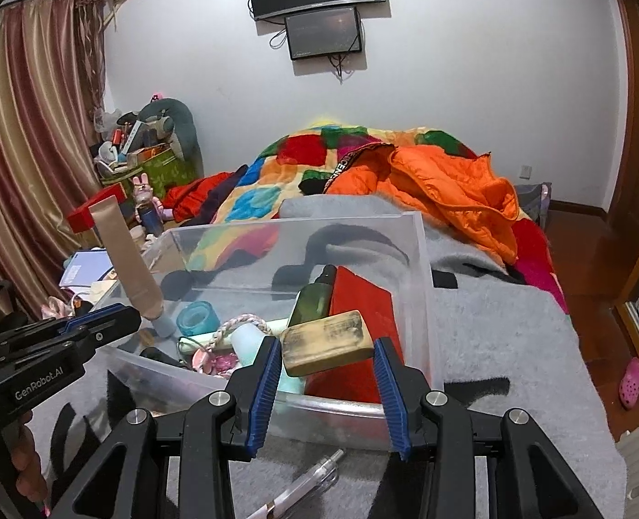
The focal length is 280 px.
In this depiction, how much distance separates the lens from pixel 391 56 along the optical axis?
124.3 centimetres

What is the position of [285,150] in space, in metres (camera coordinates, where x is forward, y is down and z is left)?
(0.813, -0.333, 0.103)

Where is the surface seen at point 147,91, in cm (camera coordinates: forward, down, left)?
(149.5, -123.3, 123.9)

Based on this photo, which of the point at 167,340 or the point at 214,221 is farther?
the point at 214,221

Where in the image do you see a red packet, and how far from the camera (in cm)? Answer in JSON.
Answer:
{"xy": [367, 302], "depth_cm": 20.0}

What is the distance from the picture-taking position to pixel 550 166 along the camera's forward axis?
1364mm

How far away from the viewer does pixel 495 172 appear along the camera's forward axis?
1.523 meters

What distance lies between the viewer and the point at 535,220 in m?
1.231

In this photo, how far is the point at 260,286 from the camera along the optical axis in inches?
11.45

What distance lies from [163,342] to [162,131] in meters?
1.805

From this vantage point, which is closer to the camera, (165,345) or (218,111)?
(165,345)

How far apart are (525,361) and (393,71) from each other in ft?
5.342

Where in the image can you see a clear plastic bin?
(426, 292)

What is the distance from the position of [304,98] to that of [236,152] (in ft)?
1.929

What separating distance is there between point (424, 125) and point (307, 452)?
1.729m

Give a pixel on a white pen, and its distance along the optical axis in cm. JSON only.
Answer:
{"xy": [293, 498], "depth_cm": 11.4}

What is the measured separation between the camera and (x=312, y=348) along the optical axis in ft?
0.385

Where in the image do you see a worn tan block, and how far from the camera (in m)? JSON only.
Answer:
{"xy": [325, 343], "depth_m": 0.118}

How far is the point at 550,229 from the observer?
1338 mm

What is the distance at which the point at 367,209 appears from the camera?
0.415m
